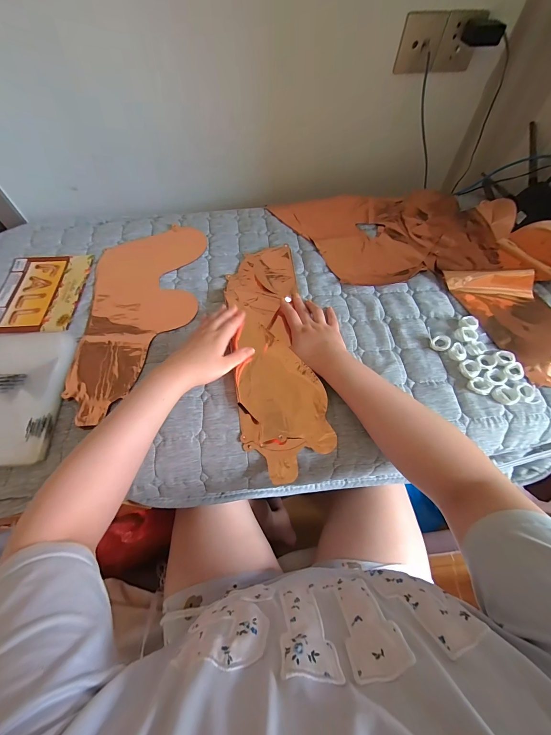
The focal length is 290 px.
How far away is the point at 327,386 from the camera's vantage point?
44.7cm

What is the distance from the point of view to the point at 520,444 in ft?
1.512

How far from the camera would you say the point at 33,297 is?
1.861 feet

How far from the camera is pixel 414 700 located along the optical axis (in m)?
0.193

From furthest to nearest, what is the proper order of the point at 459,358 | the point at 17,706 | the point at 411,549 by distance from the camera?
the point at 411,549 → the point at 459,358 → the point at 17,706

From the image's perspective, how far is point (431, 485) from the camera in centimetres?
36.4

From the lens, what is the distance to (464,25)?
59.1 cm

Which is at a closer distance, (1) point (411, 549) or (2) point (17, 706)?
(2) point (17, 706)

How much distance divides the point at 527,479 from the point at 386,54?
0.966 meters

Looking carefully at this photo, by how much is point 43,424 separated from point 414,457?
0.518 m

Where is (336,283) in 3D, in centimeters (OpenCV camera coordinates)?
(11.9, -16.3, 57.2)

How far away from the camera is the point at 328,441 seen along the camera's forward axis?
421 millimetres

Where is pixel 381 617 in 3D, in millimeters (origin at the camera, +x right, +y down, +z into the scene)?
(93, 217, 257)

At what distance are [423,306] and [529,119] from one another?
0.454 metres

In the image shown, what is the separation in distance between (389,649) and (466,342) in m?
0.438

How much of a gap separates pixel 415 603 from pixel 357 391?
0.236m

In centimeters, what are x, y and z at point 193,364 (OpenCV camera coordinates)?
(-11.7, -0.4, 42.0)

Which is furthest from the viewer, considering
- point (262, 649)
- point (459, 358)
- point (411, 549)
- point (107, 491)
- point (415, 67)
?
point (415, 67)

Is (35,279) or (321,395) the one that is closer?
(321,395)

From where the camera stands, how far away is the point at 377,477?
59.6 cm

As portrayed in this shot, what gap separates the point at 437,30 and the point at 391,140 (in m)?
0.184

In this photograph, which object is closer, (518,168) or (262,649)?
(262,649)

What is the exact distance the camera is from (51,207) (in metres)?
0.810
